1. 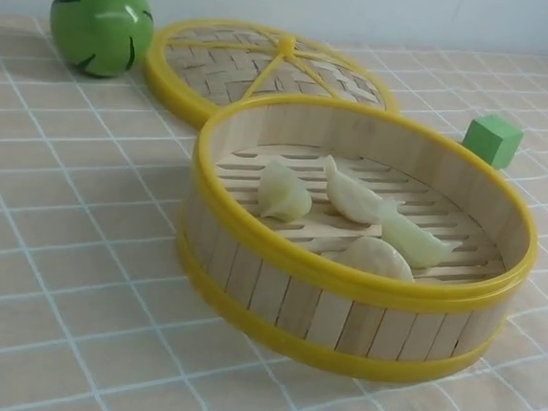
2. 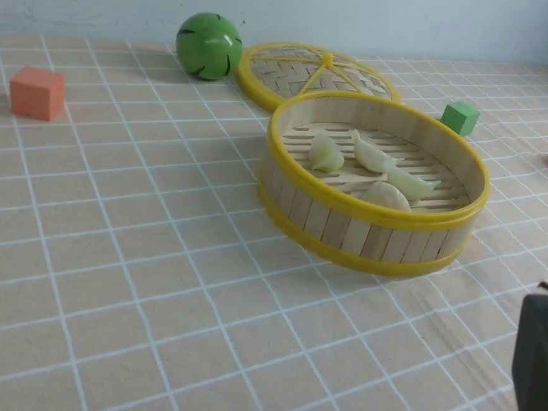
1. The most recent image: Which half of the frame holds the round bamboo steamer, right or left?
right
